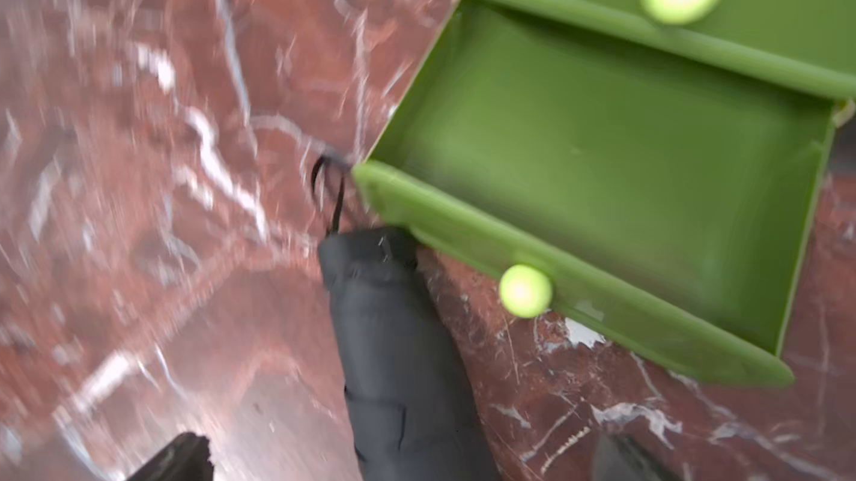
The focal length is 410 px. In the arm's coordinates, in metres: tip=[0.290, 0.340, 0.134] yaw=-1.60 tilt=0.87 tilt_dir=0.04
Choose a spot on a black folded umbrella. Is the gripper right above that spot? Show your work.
Black folded umbrella: pixel (412, 417)
Going straight down, the gripper lands at: (416, 430)
Gap right in the picture ≈ -0.002 m
Gap up in the picture ≈ 0.004 m
Picture right, in the arm's axes = (cos(yaw), sin(yaw)) = (cos(-1.60), sin(-1.60)) = (-0.029, -1.000)
Picture up, in the arm's axes = (-sin(yaw), cos(yaw)) = (1.000, -0.029)
Move = gap right * picture right + gap up * picture up = -0.002 * (-0.029, -1.000) + 0.004 * (1.000, -0.029) = (0.004, 0.002) m
New position = tip + move = (0.290, 0.340) + (0.004, 0.002) = (0.294, 0.342) m
Length of the move = sqrt(0.004^2 + 0.002^2) = 0.004 m
Lined up (within 0.02 m)? 0.004 < 0.02, so yes
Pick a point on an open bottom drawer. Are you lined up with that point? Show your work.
Open bottom drawer: pixel (617, 180)
Going straight down, the gripper lands at: (416, 430)
Gap right in the picture ≈ 0.119 m
Gap up in the picture ≈ 0.126 m
Picture right, in the arm's axes = (cos(yaw), sin(yaw)) = (cos(-1.60), sin(-1.60)) = (-0.029, -1.000)
Picture up, in the arm's axes = (-sin(yaw), cos(yaw)) = (1.000, -0.029)
Move = gap right * picture right + gap up * picture up = 0.119 * (-0.029, -1.000) + 0.126 * (1.000, -0.029) = (0.123, -0.123) m
New position = tip + move = (0.290, 0.340) + (0.123, -0.123) = (0.413, 0.217) m
Length of the move = sqrt(0.123^2 + (-0.123)^2) = 0.174 m
Lined up (within 0.02 m)? 0.174 >= 0.02, so no
